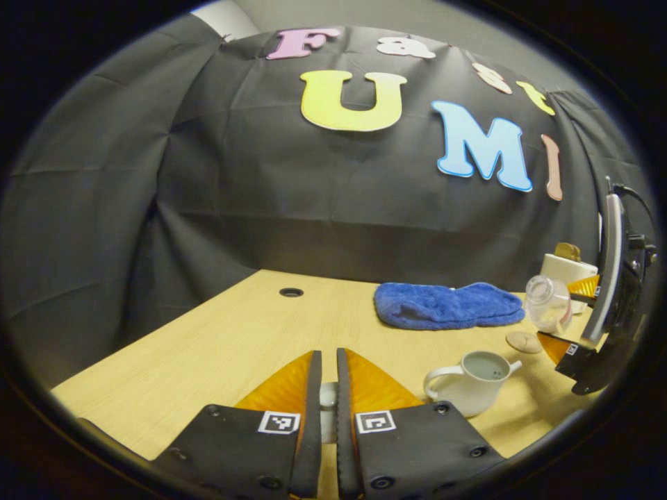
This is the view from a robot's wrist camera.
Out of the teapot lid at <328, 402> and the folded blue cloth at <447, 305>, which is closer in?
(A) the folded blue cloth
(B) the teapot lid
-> (B)
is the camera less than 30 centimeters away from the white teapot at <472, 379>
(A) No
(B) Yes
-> (B)
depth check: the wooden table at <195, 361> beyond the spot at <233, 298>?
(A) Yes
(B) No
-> (B)
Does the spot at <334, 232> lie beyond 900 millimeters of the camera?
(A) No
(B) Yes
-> (A)
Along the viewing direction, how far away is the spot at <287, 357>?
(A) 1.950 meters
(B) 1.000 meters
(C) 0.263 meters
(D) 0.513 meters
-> (C)
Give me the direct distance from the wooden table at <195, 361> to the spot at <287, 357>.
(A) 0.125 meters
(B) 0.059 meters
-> (A)
